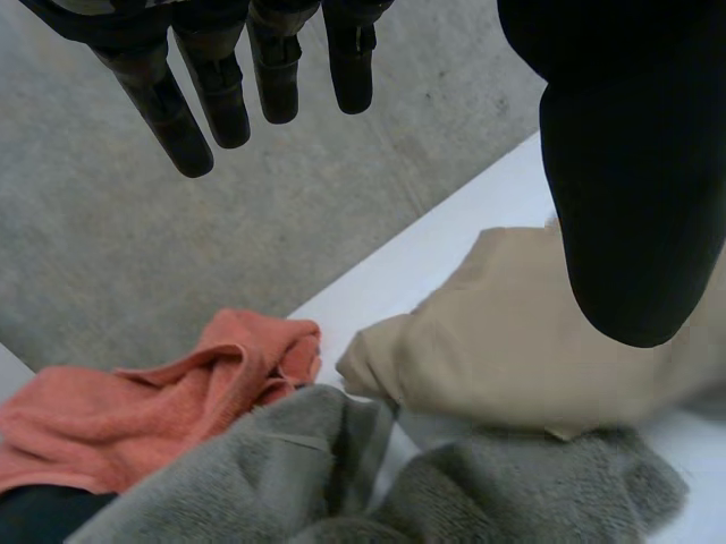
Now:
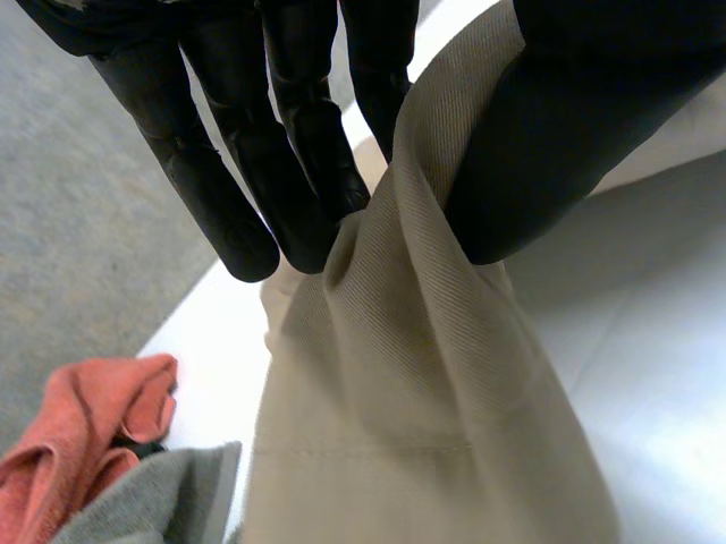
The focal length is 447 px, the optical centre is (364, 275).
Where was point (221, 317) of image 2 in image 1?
[372, 301]
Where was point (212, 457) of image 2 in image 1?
[365, 407]
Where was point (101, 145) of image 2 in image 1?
[304, 131]
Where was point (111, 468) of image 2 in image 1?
[271, 393]
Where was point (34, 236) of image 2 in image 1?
[231, 194]
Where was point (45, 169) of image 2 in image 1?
[257, 141]
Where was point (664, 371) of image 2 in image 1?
out of view
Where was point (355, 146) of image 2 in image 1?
[526, 175]
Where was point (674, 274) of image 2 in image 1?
out of view
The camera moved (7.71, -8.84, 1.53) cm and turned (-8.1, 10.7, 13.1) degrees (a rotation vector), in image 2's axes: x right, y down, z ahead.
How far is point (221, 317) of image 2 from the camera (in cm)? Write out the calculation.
In image 1: (372, 301)
Lens distortion: small
Without the rotation = (372, 301) rotated by (8.1, -10.7, -13.1) degrees = (287, 245)
Shift in y = 245 - 317 = -72 px
Pixels from centre = 245 - 275 = -30 px
Depth = (focal length · move down - pixels from centre · move ahead) / shift = (447 · (-8.84) - (-30) · 1.53) / (-72) = (-3951.48 - (-45.9)) / (-72) = -3905.58 / (-72) = 54.2 cm
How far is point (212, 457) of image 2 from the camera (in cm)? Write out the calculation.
In image 1: (365, 407)
Lens distortion: small
Without the rotation = (365, 407) rotated by (8.1, -10.7, -13.1) degrees = (305, 348)
Shift in y = 348 - 457 = -109 px
Pixels from centre = 348 - 275 = 73 px
Depth = (focal length · move down - pixels from centre · move ahead) / shift = (447 · (-8.84) - 73 · 1.53) / (-109) = (-3951.48 - 111.69) / (-109) = -4063.17 / (-109) = 37.3 cm
